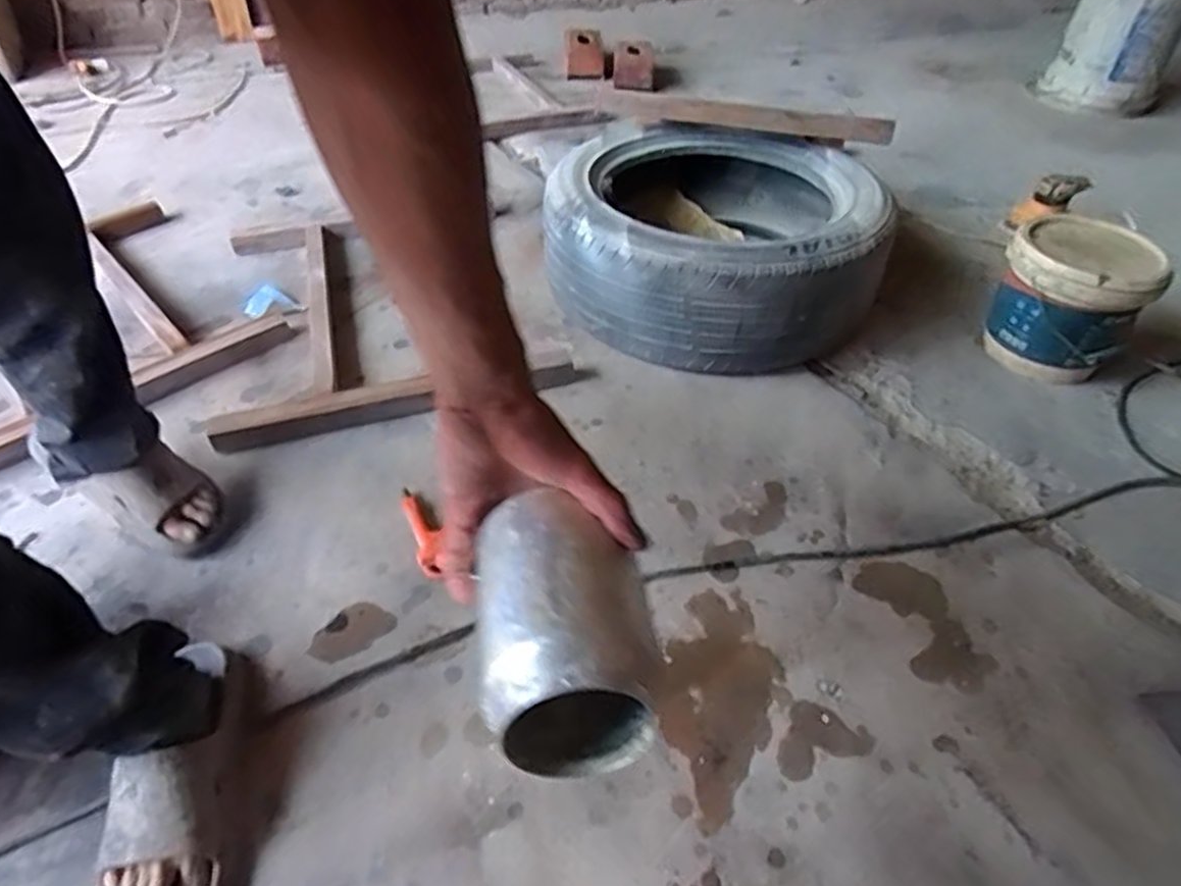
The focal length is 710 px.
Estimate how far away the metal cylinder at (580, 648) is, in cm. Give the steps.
Edge pixels: (555, 488), (567, 777)
Actual span ≈ 16.7 cm
Span in the image = √((567 - 555)² + (777 - 488)²) = 289 px
Depth = focal length · actual span / span in the image = 710 · 16.7 / 289 = 41.0 cm
